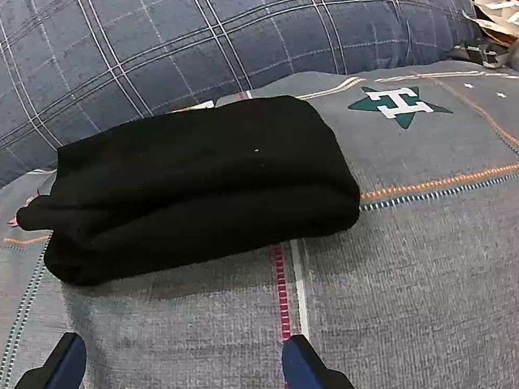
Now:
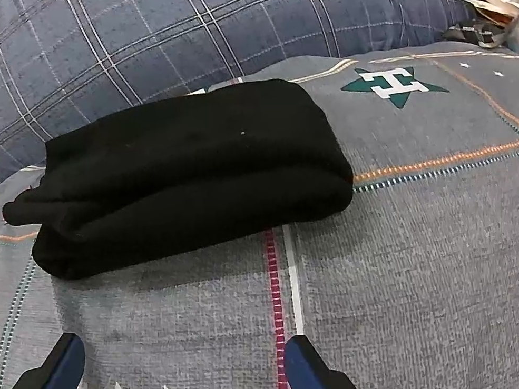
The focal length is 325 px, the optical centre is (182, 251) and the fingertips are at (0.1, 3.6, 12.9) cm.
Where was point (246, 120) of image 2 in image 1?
[256, 137]
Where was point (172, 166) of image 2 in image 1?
[189, 181]
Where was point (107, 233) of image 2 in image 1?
[122, 243]
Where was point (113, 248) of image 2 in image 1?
[127, 258]
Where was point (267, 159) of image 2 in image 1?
[280, 177]
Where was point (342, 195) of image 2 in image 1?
[349, 213]
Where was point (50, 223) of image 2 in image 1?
[62, 231]
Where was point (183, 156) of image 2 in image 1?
[200, 171]
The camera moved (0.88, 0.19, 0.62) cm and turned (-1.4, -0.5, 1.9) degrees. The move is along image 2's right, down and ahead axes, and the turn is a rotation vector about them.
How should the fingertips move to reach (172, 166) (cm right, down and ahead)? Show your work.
Same point in image 1: (189, 181)
Lens distortion: small
With the camera's turn undone = (189, 181) rotated by (1.4, 0.5, -1.9) degrees = (189, 172)
Disparity in x = 189 - 172 = 17 px
Pixels from centre = 189 - 182 = 7 px
Depth = (focal length * move right - pixels from centre * move ahead) / disparity = (325 * 0.88 - 7 * 0.62) / 17 = (286 - 4.34) / 17 = 281.66 / 17 = 16.6 cm
Right of the camera: about -0.5 cm
Down from the camera: about -4.5 cm
From the fingertips = (right, down, depth) - fingertips = (-0.5, -4.5, 16.6) - (0.1, 3.6, 12.9) = (-0.6, -8.1, 3.7) cm
Would closing now pinch that exact spot? no
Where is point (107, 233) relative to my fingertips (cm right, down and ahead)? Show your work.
Same point in image 1: (122, 243)
Lens distortion: small
With the camera's turn undone = (122, 243) rotated by (1.4, 0.5, -1.9) degrees = (125, 237)
Disparity in x = 125 - 107 = 18 px
Pixels from centre = 125 - 182 = -57 px
Depth = (focal length * move right - pixels from centre * move ahead) / disparity = (325 * 0.88 - (-57) * 0.62) / 18 = (286 - (-35.34)) / 18 = 321.34 / 18 = 17.9 cm
Right of the camera = (x - centre x) * depth / focal length = (107 - 182) * 17.9 / 325 = -4.1 cm
Down from the camera = (y - centre y) * depth / focal length = (233 - 251) * 17.9 / 325 = -1.0 cm
From the fingertips = (right, down, depth) - fingertips = (-4.1, -1.0, 17.9) - (0.1, 3.6, 12.9) = (-4.2, -4.6, 5.0) cm
Would closing now pinch that exact spot? no
